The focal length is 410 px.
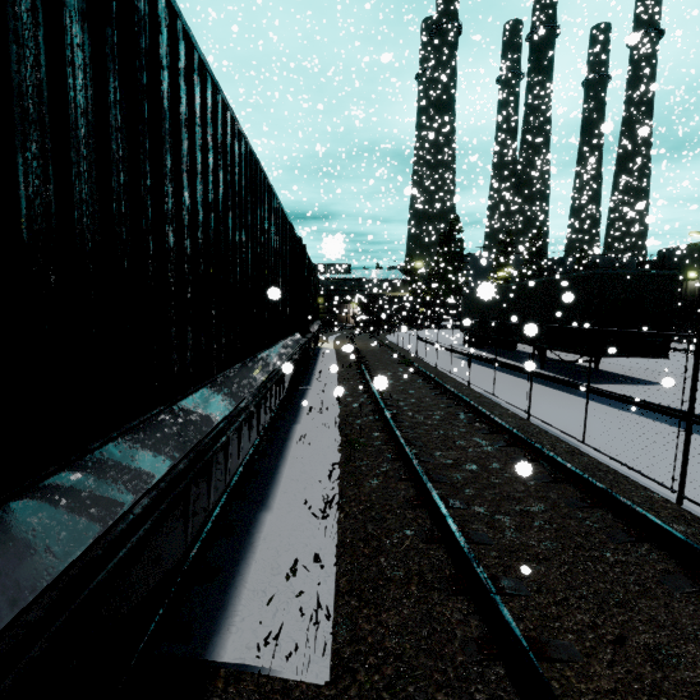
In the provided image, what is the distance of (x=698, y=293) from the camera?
107 ft

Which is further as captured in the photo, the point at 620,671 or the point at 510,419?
the point at 510,419

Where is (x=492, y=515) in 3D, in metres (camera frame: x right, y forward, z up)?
(1.61, 4.61, -1.88)

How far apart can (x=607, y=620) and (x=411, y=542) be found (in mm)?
1623

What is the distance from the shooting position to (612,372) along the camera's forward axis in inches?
644

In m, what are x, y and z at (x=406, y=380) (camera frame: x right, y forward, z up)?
(1.88, 13.56, -1.02)

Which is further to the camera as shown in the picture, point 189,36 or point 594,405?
point 594,405

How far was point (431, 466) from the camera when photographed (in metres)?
5.99

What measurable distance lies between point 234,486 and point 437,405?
629 cm

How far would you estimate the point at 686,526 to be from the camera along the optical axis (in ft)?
14.9

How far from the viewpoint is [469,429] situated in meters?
7.96

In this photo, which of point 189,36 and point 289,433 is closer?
point 189,36

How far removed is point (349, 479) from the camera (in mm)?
5647

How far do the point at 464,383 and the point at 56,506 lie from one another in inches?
524

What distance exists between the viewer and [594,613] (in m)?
3.13

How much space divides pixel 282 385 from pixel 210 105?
4629 mm

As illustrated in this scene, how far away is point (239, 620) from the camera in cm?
291

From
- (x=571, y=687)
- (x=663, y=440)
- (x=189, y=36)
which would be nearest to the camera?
(x=571, y=687)

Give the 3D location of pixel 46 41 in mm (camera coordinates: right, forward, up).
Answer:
(-1067, 1440, 1081)

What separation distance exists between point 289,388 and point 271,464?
290cm

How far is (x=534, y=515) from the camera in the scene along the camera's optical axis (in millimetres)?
4636

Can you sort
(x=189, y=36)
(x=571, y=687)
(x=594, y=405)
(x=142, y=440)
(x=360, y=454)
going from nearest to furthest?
1. (x=142, y=440)
2. (x=571, y=687)
3. (x=189, y=36)
4. (x=360, y=454)
5. (x=594, y=405)

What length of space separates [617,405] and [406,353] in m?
11.4
